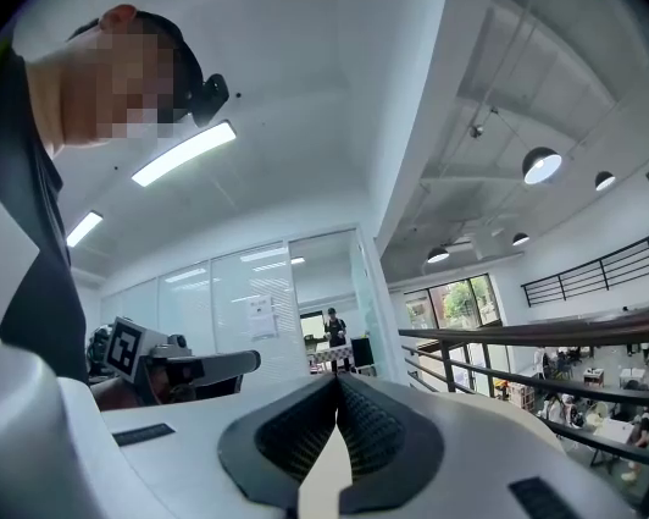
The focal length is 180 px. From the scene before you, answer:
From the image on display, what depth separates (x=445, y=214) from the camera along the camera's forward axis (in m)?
3.950

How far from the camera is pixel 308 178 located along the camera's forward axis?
2547 millimetres

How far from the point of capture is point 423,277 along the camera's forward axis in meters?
4.288

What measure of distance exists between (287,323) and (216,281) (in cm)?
109.4

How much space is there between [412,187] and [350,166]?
1430 millimetres

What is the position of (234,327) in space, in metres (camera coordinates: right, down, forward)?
(-1.059, 0.777, 1.964)

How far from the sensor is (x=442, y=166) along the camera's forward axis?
9.179 ft

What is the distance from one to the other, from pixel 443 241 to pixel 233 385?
5.520 m

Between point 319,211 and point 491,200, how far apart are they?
4.465 m

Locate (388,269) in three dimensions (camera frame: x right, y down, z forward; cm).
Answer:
(163.2, 23.6, 451.5)

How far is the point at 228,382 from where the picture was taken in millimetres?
183

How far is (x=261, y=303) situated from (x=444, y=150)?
3590mm

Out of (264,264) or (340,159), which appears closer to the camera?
(264,264)

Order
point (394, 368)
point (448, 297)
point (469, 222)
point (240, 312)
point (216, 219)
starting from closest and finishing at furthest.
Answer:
point (394, 368) → point (240, 312) → point (216, 219) → point (469, 222) → point (448, 297)

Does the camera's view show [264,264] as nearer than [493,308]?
Yes

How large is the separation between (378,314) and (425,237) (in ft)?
12.046

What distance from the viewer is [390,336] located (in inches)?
67.79

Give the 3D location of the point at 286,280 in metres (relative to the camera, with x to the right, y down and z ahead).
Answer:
(-0.442, 0.234, 2.087)

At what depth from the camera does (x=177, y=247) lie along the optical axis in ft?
8.246

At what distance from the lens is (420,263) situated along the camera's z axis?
4438mm

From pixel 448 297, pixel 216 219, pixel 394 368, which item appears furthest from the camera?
pixel 448 297

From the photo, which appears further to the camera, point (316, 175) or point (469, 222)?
point (469, 222)

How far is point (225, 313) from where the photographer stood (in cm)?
203.6
